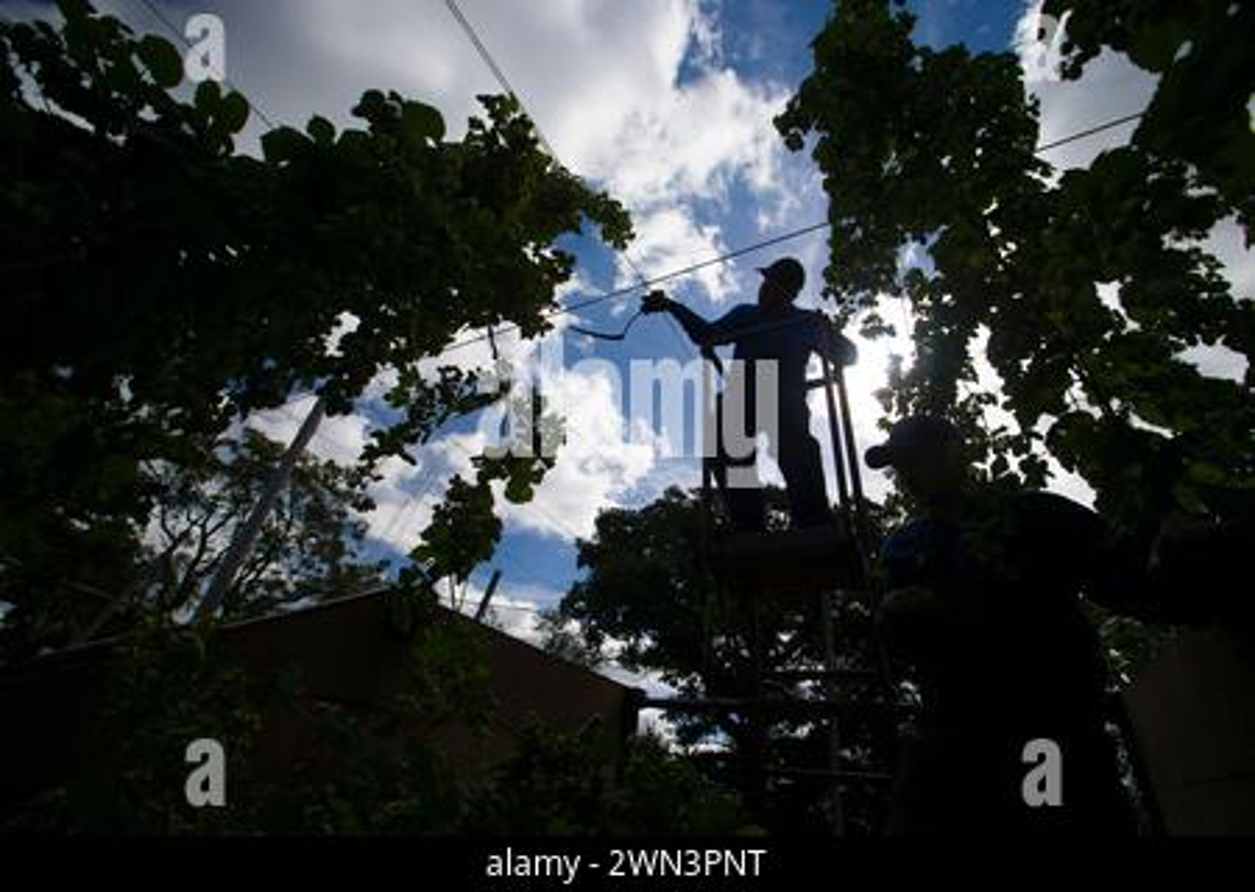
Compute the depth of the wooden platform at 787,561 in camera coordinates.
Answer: 4.50 metres
